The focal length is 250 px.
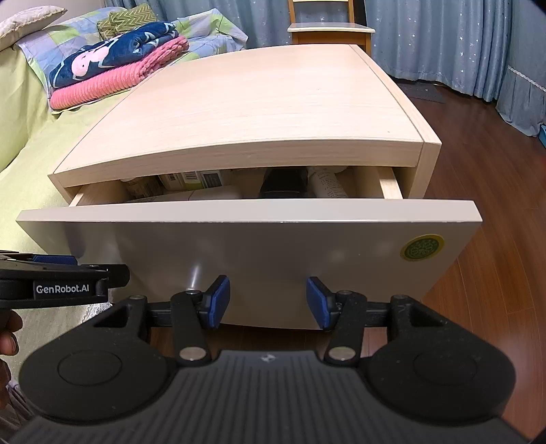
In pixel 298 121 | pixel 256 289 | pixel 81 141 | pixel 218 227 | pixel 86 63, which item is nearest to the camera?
pixel 218 227

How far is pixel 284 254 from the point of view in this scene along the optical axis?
120 mm

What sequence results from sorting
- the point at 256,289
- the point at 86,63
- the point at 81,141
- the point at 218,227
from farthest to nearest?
the point at 86,63 → the point at 81,141 → the point at 256,289 → the point at 218,227

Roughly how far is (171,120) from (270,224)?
0.550 feet

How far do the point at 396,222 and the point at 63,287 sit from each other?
166 millimetres

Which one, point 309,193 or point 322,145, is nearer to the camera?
point 322,145

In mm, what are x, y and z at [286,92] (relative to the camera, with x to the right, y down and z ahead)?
(11, -114, 212)

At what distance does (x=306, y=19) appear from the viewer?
1.113 metres

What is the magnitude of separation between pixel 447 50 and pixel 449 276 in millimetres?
1404

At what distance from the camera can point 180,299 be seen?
0.086m

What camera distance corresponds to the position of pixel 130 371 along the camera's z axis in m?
0.044

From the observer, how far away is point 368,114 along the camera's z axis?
17.1 centimetres

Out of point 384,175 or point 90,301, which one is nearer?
point 90,301

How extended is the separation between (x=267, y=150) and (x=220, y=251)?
0.077m

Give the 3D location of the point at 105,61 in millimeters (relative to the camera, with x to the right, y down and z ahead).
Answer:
(-546, -504, 570)

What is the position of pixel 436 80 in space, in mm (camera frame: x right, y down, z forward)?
(1030, -869, 1199)

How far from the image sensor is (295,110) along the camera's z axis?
18.5 centimetres

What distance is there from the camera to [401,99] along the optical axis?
186 mm

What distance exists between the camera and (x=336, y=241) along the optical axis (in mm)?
110

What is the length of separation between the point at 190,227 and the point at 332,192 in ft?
0.593

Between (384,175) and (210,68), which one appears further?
(210,68)

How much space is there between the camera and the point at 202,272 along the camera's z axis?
0.452ft

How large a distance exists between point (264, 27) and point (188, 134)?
1422 mm
